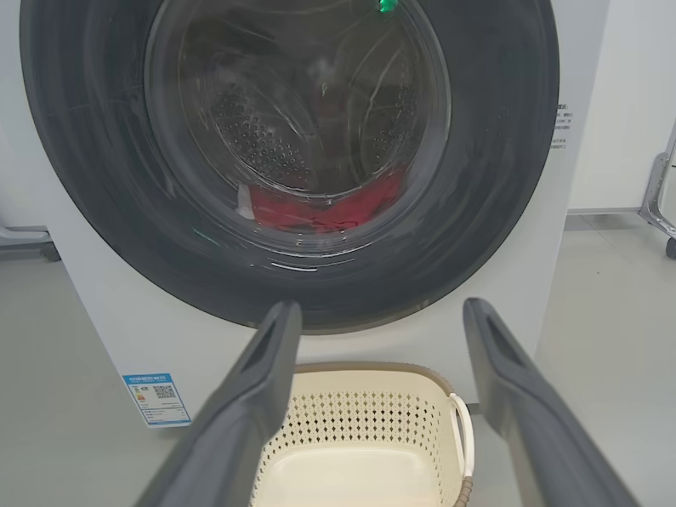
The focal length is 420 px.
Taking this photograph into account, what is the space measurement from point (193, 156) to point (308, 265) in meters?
0.173

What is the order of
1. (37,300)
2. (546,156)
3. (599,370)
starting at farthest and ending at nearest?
(37,300), (599,370), (546,156)

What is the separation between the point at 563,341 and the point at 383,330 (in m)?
0.421

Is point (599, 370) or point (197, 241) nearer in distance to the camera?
point (197, 241)

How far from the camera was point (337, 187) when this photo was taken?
50.4cm

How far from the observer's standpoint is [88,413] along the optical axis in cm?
70.9

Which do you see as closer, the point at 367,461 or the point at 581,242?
the point at 367,461

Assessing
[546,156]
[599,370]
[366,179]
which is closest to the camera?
[546,156]

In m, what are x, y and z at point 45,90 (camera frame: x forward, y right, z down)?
(0.391, -0.263, -0.147)

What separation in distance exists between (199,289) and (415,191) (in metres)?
0.262

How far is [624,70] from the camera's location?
882 mm

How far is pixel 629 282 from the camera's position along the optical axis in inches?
34.67

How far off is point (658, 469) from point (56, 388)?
0.978m

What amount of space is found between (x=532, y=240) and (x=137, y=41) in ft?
1.490

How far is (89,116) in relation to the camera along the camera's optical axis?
15.94 inches

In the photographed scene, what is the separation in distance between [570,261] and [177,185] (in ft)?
2.982

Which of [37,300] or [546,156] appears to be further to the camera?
[37,300]

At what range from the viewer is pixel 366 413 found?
56.9 centimetres

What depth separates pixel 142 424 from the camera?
68.3 cm

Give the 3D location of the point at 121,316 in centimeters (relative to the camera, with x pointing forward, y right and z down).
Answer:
(54.1, -27.2, 7.9)

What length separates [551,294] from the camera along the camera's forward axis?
2.836 ft

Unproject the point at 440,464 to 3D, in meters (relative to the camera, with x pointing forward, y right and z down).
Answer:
(0.512, 0.130, 0.272)

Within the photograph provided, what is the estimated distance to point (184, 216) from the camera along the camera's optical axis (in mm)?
456
